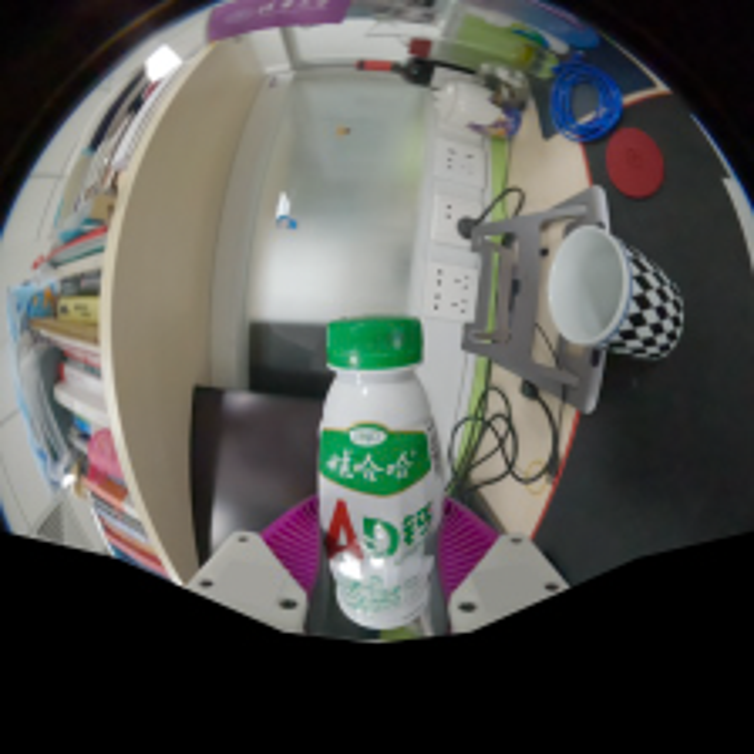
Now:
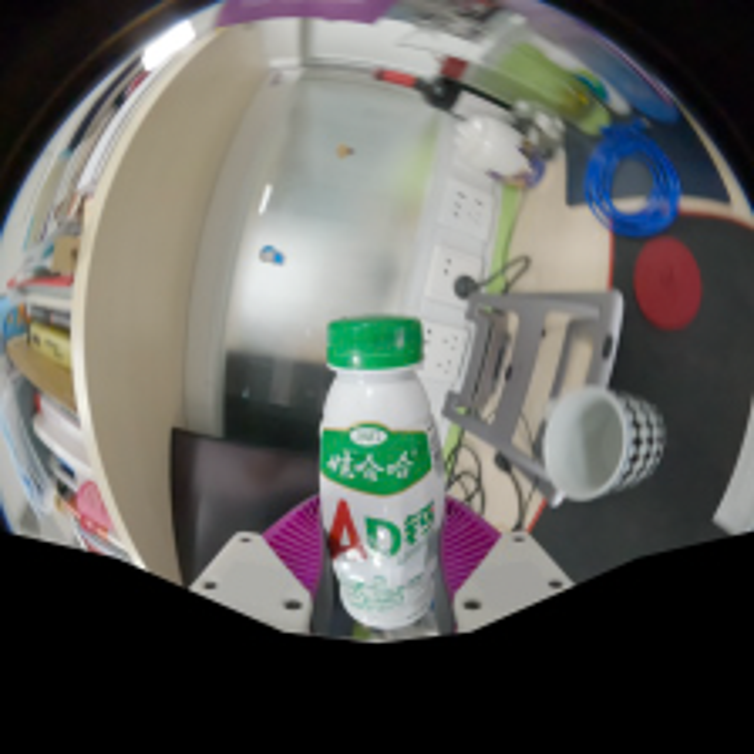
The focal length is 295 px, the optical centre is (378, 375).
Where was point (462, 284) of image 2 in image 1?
[464, 224]
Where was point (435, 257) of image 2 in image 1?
[436, 205]
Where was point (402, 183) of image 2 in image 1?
[397, 150]
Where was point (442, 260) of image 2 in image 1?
[443, 207]
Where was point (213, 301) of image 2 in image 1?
[235, 266]
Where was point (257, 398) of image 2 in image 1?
[280, 357]
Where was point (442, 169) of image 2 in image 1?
[431, 134]
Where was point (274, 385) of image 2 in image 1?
[295, 341]
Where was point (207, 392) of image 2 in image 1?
[230, 352]
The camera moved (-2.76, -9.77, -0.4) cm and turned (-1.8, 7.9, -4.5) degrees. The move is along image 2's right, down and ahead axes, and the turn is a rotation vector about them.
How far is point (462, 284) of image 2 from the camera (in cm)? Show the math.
In image 1: (464, 224)
Lens distortion: too large to triangulate
Estimated depth ≈ 39.9 cm
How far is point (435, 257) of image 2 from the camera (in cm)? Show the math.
In image 1: (436, 205)
Lens distortion: too large to triangulate
Estimated depth ≈ 39.5 cm
